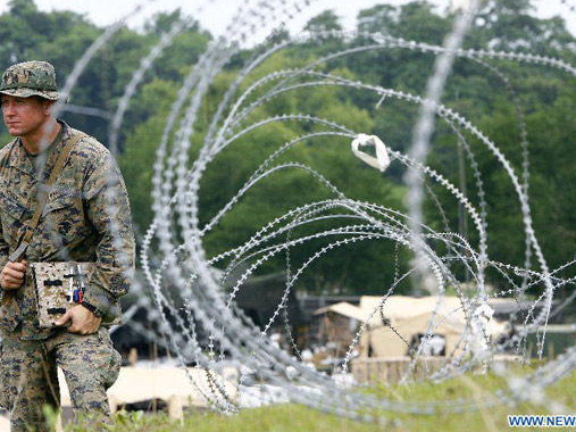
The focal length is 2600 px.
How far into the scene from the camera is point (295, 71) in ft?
37.8

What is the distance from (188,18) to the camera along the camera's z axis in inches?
362

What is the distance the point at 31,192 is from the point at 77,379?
3.44 ft

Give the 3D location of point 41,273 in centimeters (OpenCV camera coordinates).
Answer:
(-109, 25, 1147)

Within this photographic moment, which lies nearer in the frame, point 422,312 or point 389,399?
point 389,399

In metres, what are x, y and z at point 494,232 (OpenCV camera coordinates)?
(6.27, 0.50, 78.94)

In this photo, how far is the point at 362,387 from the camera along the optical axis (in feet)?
33.4

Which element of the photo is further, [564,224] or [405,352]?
[564,224]

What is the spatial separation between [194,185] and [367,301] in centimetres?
5254

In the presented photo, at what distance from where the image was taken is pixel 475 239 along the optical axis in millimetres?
73942

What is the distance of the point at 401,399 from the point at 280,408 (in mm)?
974

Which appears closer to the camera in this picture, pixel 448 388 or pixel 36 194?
pixel 448 388

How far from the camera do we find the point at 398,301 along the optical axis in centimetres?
6091

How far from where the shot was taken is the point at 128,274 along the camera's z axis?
11179mm

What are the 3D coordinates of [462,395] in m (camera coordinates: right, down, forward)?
(0.61, 0.62, 9.02)

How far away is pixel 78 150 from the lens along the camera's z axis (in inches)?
454

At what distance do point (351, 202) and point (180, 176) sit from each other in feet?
12.4

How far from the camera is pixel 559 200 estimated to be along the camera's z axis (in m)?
79.6

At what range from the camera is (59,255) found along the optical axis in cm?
1166

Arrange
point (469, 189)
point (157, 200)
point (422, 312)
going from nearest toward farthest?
point (157, 200)
point (422, 312)
point (469, 189)

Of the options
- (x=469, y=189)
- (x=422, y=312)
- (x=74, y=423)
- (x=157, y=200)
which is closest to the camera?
(x=157, y=200)

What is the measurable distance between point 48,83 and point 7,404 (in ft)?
4.88

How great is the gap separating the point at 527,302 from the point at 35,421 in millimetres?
3507
